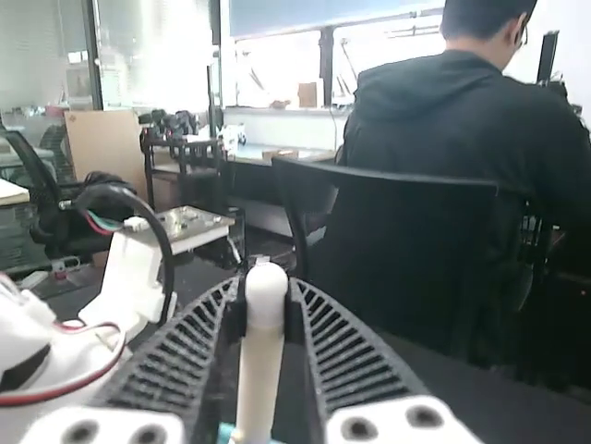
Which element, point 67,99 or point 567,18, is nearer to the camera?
point 567,18

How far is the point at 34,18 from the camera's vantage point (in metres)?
2.403

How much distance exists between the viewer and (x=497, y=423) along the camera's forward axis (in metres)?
0.364

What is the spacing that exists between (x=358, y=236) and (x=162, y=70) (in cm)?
265.9

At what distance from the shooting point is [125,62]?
2.733 meters

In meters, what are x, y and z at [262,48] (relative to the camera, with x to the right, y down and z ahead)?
(-0.270, -1.165, 2.803)

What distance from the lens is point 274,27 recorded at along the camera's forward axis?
271.9cm

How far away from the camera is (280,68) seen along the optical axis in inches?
108.63

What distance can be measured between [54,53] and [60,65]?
0.072 metres

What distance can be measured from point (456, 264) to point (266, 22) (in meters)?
2.580

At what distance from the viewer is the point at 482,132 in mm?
604

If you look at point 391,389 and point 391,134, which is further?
point 391,134

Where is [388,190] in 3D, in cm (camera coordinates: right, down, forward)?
(12.8, -4.8, 62.4)

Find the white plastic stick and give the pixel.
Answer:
(263,334)

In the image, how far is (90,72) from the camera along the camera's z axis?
8.537 ft

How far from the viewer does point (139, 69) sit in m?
2.788

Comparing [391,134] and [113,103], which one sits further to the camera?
[113,103]

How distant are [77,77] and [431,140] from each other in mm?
2610
